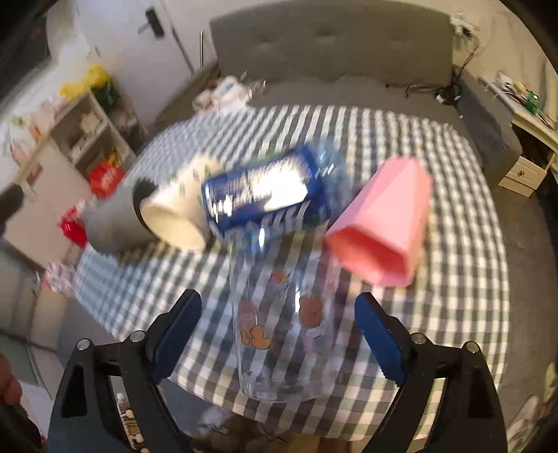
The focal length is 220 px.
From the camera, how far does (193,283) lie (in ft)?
0.614

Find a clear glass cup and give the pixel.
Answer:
[279, 314]

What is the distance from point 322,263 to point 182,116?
968mm

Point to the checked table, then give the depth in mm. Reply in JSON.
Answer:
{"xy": [401, 139], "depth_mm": 223}

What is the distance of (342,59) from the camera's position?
0.676m

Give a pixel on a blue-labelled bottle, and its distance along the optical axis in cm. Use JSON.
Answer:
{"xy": [265, 192], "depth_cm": 14.4}

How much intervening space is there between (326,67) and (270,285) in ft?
3.264

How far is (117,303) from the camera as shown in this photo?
193 mm

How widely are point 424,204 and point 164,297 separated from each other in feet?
0.787

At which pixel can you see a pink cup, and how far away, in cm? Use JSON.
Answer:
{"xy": [380, 223], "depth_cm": 11.4}

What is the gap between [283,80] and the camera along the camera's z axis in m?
0.856

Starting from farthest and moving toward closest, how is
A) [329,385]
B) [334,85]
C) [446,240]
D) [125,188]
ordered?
1. [334,85]
2. [125,188]
3. [446,240]
4. [329,385]

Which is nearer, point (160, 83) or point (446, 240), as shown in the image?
point (446, 240)

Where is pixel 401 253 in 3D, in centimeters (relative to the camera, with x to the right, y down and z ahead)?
(6.9, 1.1, 10.6)

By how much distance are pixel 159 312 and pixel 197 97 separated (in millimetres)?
1029

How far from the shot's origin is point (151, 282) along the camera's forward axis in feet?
0.650

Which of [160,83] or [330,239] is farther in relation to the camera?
[160,83]

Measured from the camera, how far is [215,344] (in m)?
0.154

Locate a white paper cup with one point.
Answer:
(178, 216)

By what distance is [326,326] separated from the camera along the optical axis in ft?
0.479

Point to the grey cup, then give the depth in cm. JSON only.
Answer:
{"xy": [111, 223], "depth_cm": 17.8}

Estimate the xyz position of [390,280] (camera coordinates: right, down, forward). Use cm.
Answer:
(8.1, 3.4, 14.0)

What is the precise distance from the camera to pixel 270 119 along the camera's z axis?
0.984ft
